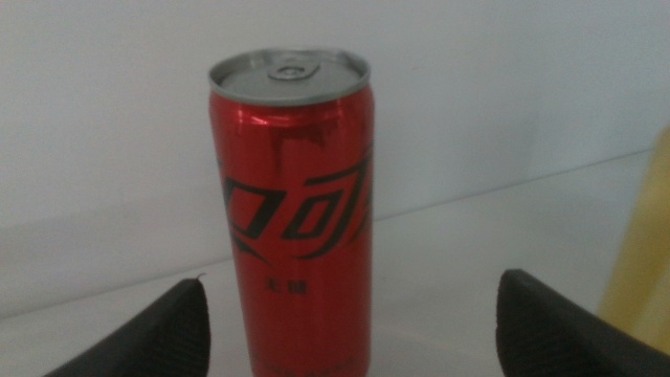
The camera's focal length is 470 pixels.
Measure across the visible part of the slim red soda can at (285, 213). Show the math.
Physical size ≈ 5.1 cm
Endpoints: (227, 213), (371, 213)
Apparent size = 371 − 227 = 144 px
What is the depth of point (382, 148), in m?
0.321
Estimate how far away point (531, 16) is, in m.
0.317
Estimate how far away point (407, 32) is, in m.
0.285
